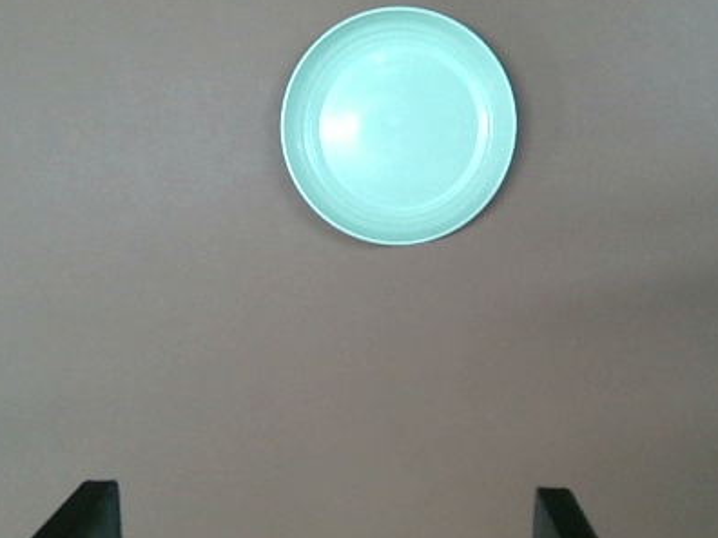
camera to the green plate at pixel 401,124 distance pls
Approximately 61.2 cm.

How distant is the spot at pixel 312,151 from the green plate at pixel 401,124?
Approximately 8.1 cm.

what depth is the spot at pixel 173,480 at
Approximately 68.9 cm.

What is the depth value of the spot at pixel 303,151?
Approximately 61.6 cm.

